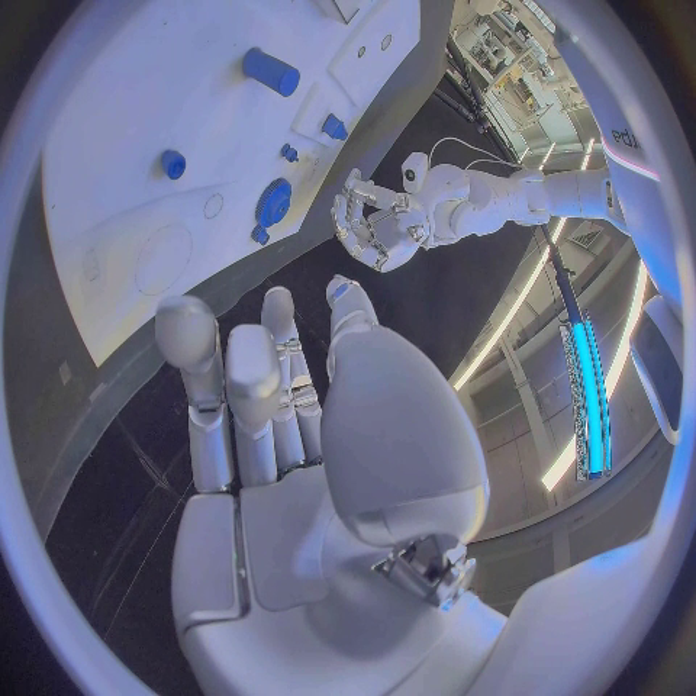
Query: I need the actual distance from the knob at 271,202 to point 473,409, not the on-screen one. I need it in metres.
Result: 3.603 metres.
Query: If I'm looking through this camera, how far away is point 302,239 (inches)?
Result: 19.4 inches.
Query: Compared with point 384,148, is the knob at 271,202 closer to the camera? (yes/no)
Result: Yes.
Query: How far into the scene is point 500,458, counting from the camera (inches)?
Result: 82.0 inches.
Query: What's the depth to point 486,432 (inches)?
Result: 96.8 inches.
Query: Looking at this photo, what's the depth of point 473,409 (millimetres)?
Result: 2802 millimetres.
